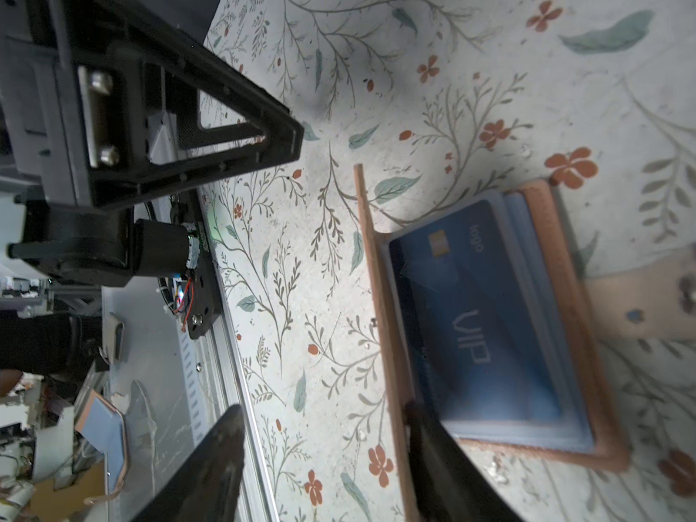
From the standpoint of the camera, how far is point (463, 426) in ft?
0.433

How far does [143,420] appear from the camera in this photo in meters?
0.432

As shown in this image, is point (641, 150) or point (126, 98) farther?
point (641, 150)

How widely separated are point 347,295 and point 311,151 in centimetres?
11.2

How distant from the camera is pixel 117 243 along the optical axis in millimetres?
276

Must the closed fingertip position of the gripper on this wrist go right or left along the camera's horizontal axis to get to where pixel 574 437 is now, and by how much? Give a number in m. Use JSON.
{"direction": "right", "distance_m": 0.083}

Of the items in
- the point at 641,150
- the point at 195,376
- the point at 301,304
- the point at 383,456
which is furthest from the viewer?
the point at 195,376

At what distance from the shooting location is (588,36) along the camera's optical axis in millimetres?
124

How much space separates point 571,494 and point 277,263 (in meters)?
0.211

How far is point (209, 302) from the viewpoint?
12.07 inches

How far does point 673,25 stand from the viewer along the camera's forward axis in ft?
0.356

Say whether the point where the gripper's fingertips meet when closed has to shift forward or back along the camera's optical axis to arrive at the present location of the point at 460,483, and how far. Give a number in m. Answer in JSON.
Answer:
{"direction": "back", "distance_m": 0.030}

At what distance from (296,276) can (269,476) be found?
15.0cm

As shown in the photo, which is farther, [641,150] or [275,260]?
[275,260]

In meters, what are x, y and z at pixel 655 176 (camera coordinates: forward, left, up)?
(0.109, -0.107, 0.028)

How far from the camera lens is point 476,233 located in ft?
0.433

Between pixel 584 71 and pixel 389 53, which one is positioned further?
pixel 389 53

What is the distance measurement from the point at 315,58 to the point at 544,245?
0.703ft

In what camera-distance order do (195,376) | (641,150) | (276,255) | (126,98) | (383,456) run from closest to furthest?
(126,98)
(641,150)
(383,456)
(276,255)
(195,376)

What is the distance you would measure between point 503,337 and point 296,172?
0.609 feet

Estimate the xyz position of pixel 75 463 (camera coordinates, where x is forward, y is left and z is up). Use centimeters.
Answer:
(66.2, 65.0, -44.9)

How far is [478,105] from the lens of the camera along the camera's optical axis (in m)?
0.150

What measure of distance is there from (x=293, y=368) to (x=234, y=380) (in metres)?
0.093

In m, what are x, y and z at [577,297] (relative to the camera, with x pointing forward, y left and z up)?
(0.117, -0.086, -0.013)

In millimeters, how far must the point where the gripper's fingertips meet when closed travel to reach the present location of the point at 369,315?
90

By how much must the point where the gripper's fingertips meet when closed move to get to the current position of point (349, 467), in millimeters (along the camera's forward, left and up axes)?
(87, -6, -70)

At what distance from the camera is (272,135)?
0.373ft
